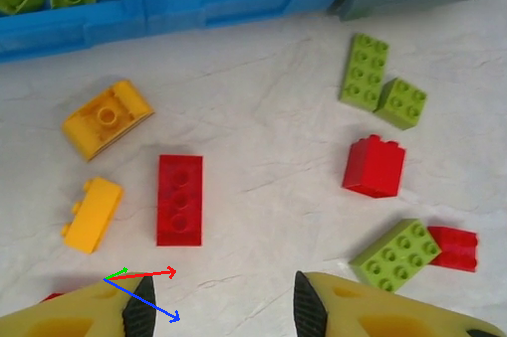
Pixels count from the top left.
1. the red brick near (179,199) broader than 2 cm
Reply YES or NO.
YES
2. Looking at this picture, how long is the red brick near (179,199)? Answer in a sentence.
It's about 6.3 cm long.
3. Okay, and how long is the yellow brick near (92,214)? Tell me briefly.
4.8 cm end to end.
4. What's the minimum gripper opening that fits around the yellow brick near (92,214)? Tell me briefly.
Around 2.6 cm across.
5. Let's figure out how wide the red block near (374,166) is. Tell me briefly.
Probably around 4.1 cm.
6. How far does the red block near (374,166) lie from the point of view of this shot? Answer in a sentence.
It's 29.4 cm away.
